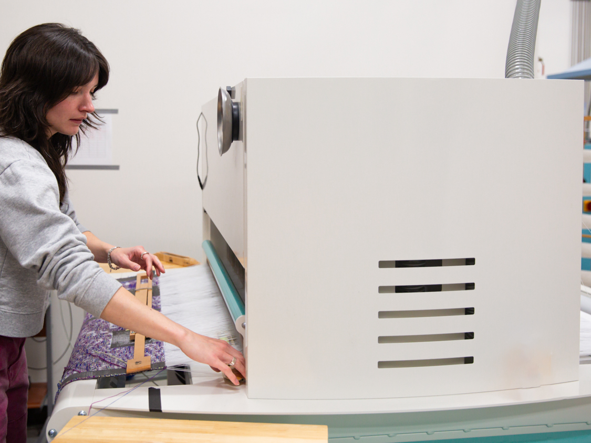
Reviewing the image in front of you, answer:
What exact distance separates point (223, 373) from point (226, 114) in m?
0.47

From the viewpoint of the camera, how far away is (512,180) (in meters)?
0.83

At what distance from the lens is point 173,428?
29.6 inches

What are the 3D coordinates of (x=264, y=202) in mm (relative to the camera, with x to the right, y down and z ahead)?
(-51, -31, 789)

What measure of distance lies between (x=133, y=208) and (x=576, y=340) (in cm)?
198

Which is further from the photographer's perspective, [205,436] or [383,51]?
[383,51]

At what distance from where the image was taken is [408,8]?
2.45 meters

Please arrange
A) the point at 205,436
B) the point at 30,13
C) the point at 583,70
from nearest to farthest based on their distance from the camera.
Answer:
the point at 205,436
the point at 30,13
the point at 583,70

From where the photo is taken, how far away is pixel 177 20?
2285mm

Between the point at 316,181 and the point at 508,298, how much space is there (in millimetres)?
396

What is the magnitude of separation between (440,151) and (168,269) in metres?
1.19

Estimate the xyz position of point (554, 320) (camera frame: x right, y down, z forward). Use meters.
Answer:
(0.46, 0.18, 0.88)

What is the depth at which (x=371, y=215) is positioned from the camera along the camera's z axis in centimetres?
80

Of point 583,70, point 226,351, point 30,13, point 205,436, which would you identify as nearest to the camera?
point 205,436

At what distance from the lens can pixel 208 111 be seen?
4.54 feet

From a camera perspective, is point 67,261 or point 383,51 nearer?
point 67,261

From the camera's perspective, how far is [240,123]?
2.77ft

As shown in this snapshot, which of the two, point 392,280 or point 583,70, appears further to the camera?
point 583,70

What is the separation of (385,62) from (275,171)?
189cm

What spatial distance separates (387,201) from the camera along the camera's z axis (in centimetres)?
80

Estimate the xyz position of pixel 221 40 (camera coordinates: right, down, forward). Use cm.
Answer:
(-36, -88, 233)

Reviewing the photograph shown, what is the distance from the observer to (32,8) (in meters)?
2.20

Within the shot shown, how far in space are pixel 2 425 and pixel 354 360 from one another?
68 centimetres
